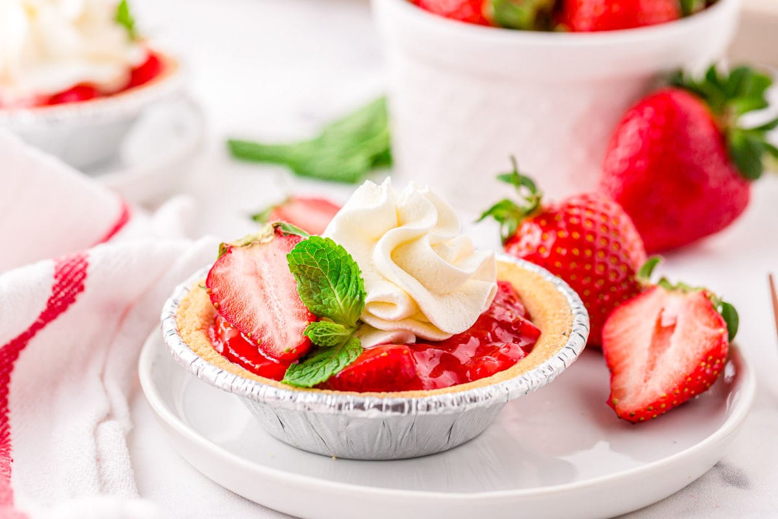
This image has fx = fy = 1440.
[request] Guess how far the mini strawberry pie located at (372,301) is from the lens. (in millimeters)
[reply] 272 mm or so.
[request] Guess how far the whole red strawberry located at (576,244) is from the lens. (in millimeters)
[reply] 309 mm or so.
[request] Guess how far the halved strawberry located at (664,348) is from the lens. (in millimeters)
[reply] 285 mm or so.
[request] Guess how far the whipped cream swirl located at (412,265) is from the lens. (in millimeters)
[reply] 279 mm or so.
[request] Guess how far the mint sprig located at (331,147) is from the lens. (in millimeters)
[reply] 437 mm or so.
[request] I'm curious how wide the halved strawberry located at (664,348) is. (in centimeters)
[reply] 3.0 cm wide.
